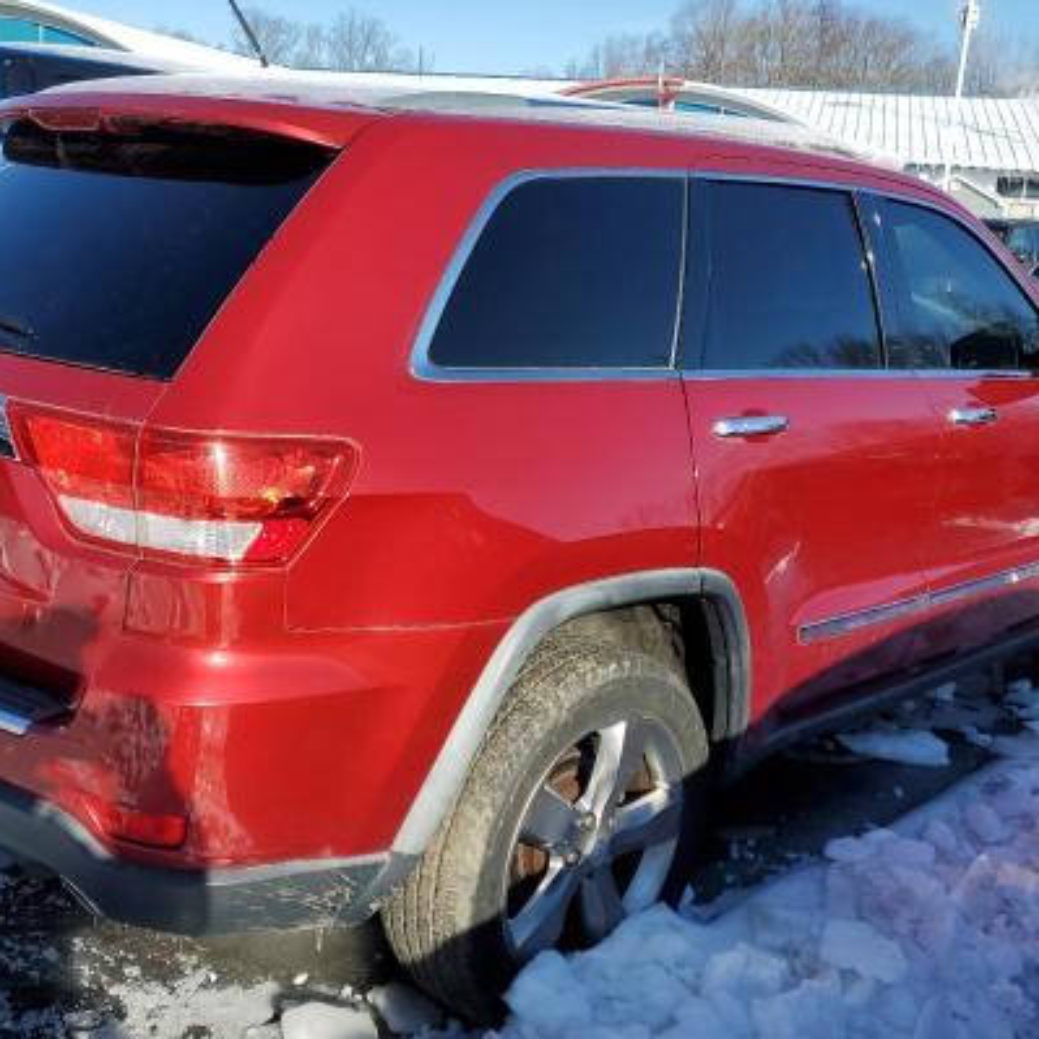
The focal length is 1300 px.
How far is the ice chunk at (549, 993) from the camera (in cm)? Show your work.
Endpoints: (507, 997), (589, 998)
Physical size ≈ 16.7 cm
Apparent size = √((589 − 507)² + (998 − 997)²) = 82 px
Distance = focal length × physical size / apparent size = 1300 × 16.7 / 82 = 264.8 cm
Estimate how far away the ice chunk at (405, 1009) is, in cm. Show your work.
Endpoints: (384, 985), (421, 1034)
Physical size ≈ 13.3 cm
Apparent size = √((421 − 384)² + (1034 − 985)²) = 61 px
Distance = focal length × physical size / apparent size = 1300 × 13.3 / 61 = 283.4 cm
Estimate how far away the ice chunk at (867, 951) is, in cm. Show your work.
Endpoints: (821, 935), (906, 965)
Physical size ≈ 20.0 cm
Apparent size = √((906 − 821)² + (965 − 935)²) = 90 px
Distance = focal length × physical size / apparent size = 1300 × 20.0 / 90 = 288.9 cm
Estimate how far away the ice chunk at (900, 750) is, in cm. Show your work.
Endpoints: (839, 740), (949, 751)
Physical size ≈ 36.9 cm
Apparent size = √((949 − 839)² + (751 − 740)²) = 111 px
Distance = focal length × physical size / apparent size = 1300 × 36.9 / 111 = 432.2 cm
